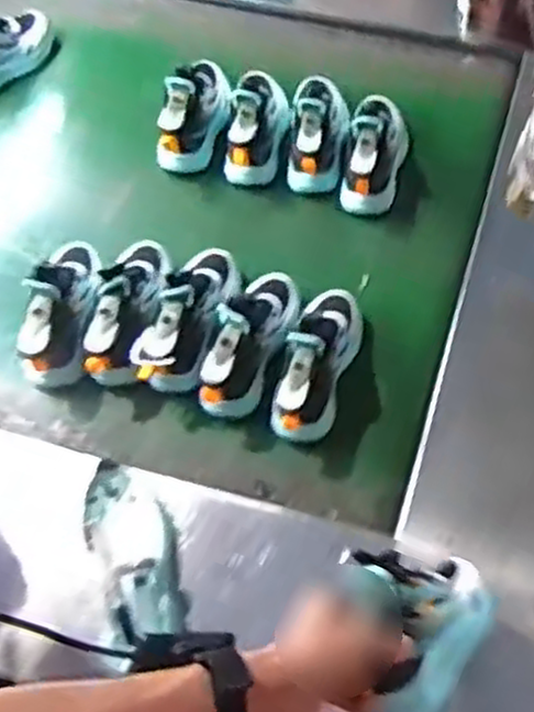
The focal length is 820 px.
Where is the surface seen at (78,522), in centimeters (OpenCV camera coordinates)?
(-20.1, 18.1, 91.8)

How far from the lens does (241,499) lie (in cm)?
90.5

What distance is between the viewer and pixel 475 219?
103.9cm

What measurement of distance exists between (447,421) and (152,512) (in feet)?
1.12

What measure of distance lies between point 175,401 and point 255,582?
0.25 m

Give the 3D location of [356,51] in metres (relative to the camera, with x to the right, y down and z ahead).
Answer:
(0.145, -0.484, 1.296)

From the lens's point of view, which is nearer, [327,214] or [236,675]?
[236,675]

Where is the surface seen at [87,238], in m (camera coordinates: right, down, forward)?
(-0.239, -0.158, 1.147)

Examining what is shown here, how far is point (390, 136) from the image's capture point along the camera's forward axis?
3.516 ft

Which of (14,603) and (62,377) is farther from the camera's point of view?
(62,377)

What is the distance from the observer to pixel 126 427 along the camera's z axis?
100.0 centimetres

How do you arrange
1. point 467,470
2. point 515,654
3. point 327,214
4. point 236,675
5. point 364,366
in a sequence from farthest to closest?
point 327,214, point 364,366, point 467,470, point 515,654, point 236,675

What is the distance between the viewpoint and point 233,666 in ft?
1.70

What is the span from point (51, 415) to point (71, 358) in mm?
74

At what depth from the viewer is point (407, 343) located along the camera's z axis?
985mm

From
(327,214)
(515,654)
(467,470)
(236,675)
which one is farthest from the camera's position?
(327,214)

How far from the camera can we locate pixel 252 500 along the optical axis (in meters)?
0.90

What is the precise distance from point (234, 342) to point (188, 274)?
0.11 m

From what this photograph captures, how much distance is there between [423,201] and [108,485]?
0.54 m

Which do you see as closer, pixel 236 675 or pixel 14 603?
pixel 236 675

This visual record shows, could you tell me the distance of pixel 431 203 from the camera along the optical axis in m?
1.08

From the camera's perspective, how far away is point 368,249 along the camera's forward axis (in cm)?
108.1

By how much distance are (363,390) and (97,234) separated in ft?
1.43
